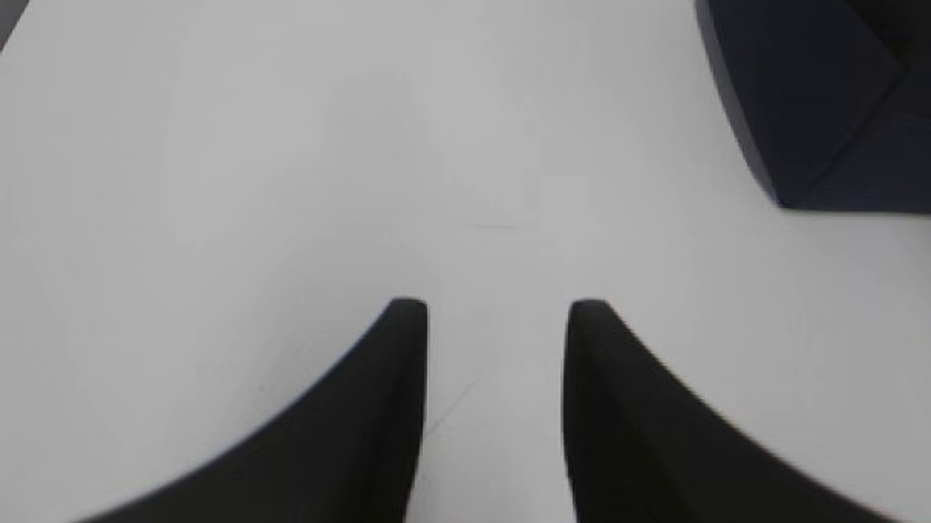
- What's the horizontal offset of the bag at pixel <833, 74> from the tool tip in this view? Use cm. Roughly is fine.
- 17 centimetres to the right, roughly.
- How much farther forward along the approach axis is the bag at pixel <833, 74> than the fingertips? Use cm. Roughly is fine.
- 28 centimetres ahead.
